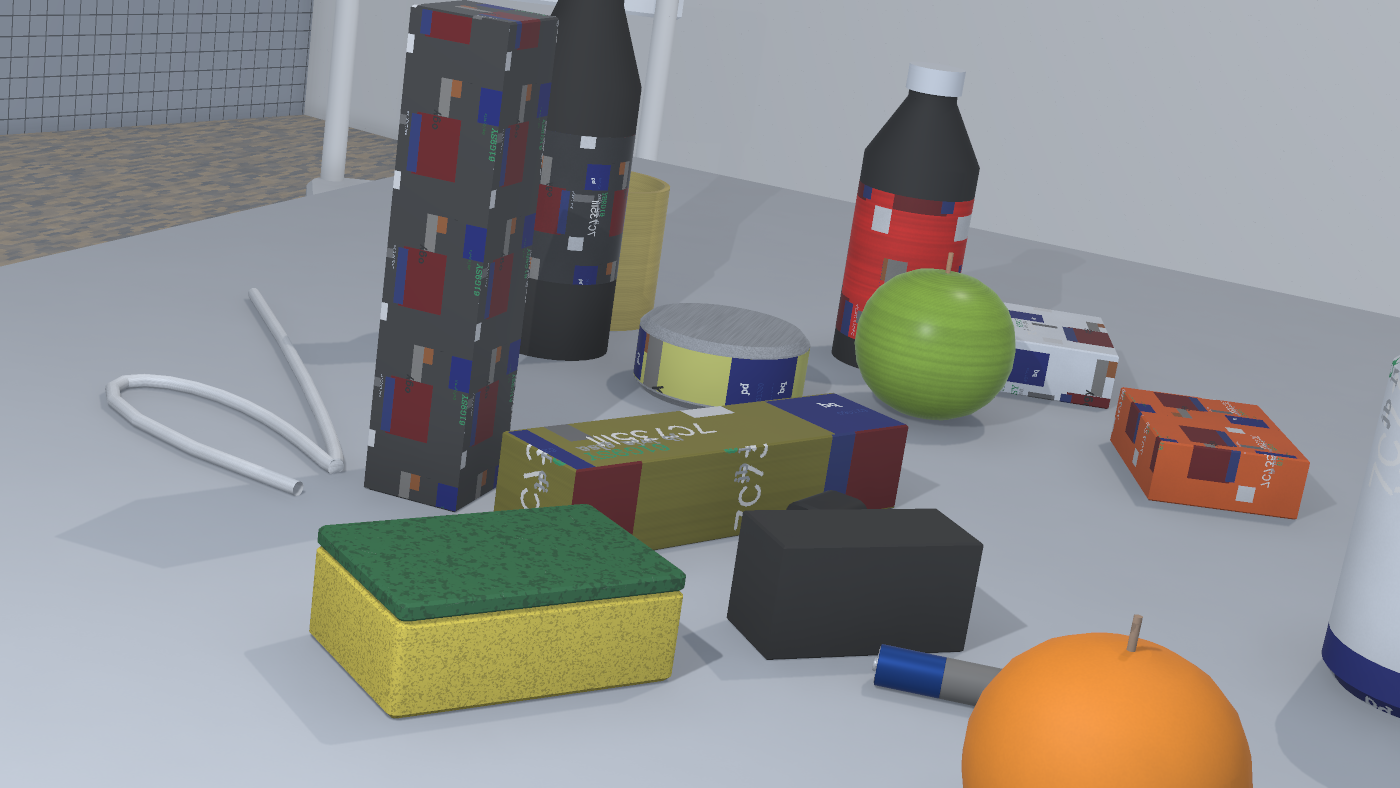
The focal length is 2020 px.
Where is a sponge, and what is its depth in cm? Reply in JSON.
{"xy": [493, 607], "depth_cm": 62.3}
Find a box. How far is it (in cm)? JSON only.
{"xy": [852, 582], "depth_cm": 70.3}
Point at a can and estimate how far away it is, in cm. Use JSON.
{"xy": [718, 356], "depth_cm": 96.0}
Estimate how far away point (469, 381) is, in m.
0.78
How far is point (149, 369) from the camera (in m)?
0.92
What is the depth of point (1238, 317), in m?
1.35
